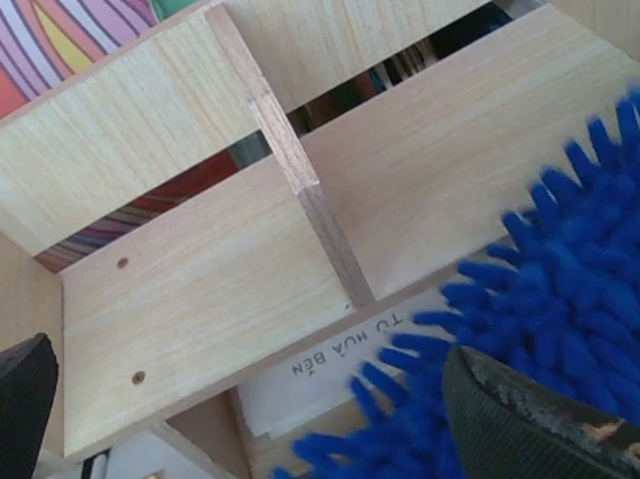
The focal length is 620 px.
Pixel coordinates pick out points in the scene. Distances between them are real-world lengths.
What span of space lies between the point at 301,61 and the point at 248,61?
0.307 feet

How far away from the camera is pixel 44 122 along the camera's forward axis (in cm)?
33.3

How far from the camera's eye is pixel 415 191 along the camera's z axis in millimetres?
348

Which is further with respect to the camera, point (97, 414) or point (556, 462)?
point (97, 414)

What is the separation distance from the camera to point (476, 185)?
0.34m

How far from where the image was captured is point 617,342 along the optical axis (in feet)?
0.73

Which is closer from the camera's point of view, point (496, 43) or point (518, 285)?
point (518, 285)

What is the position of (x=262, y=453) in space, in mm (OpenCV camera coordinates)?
(-40, 148, 418)

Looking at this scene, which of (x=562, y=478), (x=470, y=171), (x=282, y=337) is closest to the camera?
(x=562, y=478)

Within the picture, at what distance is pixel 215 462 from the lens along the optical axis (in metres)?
0.37

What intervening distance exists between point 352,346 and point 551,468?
33.6 cm

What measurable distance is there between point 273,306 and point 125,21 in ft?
1.54

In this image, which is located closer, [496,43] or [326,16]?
[326,16]

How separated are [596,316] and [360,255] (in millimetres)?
133

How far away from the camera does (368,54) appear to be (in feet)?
1.23

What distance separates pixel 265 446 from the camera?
41.9 centimetres

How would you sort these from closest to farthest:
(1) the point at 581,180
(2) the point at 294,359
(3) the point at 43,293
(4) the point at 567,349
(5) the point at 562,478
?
(5) the point at 562,478, (4) the point at 567,349, (1) the point at 581,180, (3) the point at 43,293, (2) the point at 294,359

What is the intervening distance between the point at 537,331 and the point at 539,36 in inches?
9.11

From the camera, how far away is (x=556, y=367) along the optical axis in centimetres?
22.1

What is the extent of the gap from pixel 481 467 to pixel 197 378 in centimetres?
21.7

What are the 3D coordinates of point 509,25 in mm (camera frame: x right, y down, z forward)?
(117, -133, 411)

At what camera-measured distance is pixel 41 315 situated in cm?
36.8

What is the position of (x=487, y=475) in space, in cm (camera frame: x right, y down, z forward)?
(3.3, 4.7, 12.3)
